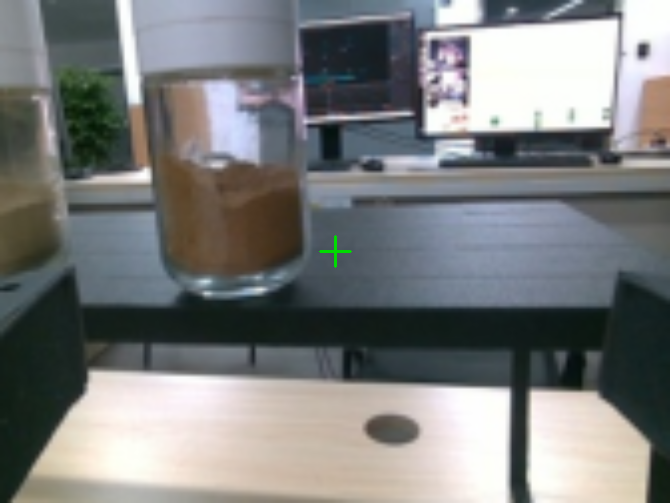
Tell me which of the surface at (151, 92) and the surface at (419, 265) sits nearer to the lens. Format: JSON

{"estimate": "surface at (151, 92)"}

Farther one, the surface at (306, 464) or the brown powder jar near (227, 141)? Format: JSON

{"estimate": "surface at (306, 464)"}

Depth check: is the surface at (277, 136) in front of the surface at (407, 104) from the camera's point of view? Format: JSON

{"estimate": true}

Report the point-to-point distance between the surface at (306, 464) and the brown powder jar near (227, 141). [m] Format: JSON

{"estimate_m": 0.34}

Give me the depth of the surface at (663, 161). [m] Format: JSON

{"estimate_m": 1.61}

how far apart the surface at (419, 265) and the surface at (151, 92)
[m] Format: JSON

{"estimate_m": 0.13}

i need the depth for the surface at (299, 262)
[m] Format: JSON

{"estimate_m": 0.21}

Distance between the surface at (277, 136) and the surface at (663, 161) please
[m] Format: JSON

{"estimate_m": 1.73}

